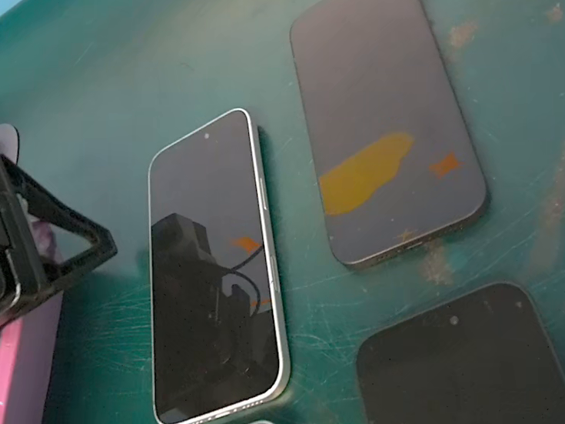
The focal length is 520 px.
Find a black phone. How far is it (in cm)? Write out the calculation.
Position in the image: (403, 188)
Edges: (309, 137), (451, 87)
Size in the image = sqrt((451 - 309)^2 + (137 - 87)^2) = 151 px
Real size: about 7.1 cm
Depth = focal length * real size / size in the image = 520 * 7.1 / 151 = 24.5 cm
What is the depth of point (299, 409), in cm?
21.5
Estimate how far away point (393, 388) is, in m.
0.19
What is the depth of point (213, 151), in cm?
28.6
